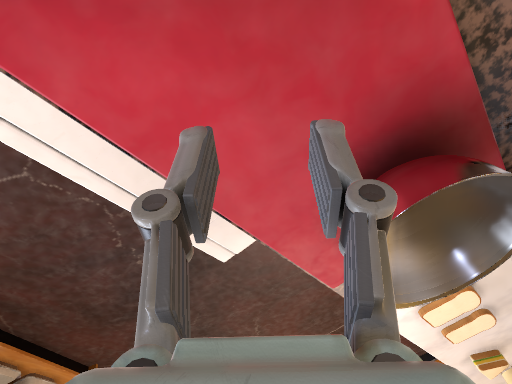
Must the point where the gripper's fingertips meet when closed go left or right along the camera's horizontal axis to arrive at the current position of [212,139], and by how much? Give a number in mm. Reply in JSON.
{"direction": "left", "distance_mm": 21}

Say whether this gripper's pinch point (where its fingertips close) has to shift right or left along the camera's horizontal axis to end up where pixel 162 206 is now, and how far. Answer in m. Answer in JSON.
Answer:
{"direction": "left", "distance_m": 0.031}

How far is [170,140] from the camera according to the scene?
0.962 feet

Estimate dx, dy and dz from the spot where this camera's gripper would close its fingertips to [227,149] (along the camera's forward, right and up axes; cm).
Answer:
(17.5, -2.9, 2.9)

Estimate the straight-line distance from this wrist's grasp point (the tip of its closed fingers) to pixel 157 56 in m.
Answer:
0.162

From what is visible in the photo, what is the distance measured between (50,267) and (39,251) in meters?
0.122

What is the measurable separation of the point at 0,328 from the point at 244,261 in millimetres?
1402

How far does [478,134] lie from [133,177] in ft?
1.396

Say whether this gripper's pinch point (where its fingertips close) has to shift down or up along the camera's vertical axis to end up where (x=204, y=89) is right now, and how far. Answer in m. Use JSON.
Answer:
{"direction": "up", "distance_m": 0.072}

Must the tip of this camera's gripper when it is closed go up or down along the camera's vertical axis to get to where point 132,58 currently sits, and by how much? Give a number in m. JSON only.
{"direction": "up", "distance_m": 0.087}

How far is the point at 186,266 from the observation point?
0.358 ft

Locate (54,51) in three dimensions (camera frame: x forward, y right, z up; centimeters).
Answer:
(23.1, -13.9, 9.7)

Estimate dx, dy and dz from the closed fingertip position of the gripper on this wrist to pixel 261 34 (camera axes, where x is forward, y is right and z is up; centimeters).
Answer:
(11.7, 0.1, 10.8)

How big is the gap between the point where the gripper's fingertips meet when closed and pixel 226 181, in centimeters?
20.2

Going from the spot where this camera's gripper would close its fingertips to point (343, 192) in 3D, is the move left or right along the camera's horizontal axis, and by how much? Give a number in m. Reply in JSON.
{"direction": "right", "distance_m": 0.027}

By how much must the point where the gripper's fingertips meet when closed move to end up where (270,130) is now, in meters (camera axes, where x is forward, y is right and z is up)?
(0.172, 0.011, 0.046)

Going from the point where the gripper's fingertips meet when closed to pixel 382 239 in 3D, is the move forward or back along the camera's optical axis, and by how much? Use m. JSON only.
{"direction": "back", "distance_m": 0.039}

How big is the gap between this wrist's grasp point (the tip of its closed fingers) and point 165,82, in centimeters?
16.3

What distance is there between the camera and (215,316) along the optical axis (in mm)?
2252

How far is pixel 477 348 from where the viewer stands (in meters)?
0.921
